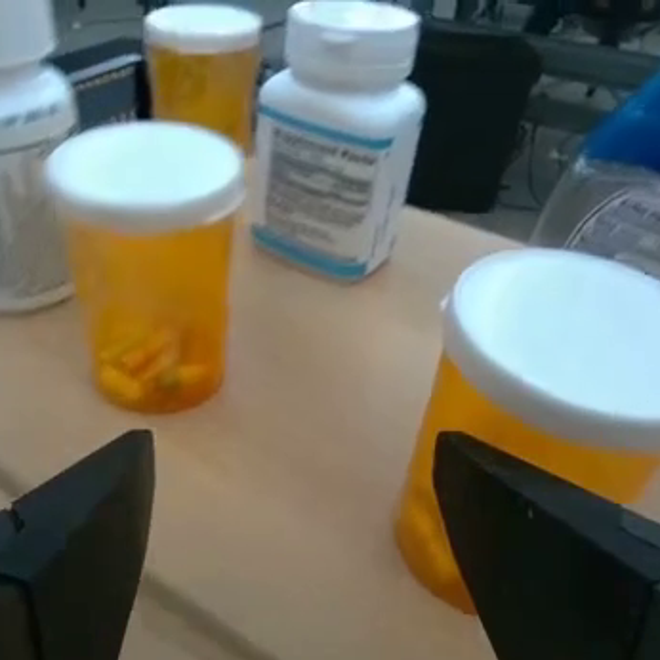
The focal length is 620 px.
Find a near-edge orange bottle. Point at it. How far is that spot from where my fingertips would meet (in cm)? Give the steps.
Where the fingertips would meet: pixel (302, 452), depth ≈ 10.9 cm
Near-edge orange bottle: pixel (144, 178), depth ≈ 13.5 cm
Forward = object depth − fingertip depth = 13.5 − 10.9 = 2.6 cm
Right of the fingertips ≈ -3.2 cm
Down from the fingertips ≈ -5.5 cm
Distance = √(forward² + right² + down²) = √(2.6² + (-3.2)² + (-5.5)²) = 6.9 cm
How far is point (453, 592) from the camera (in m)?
0.131
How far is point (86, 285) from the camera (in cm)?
15.1
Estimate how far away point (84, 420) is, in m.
0.169
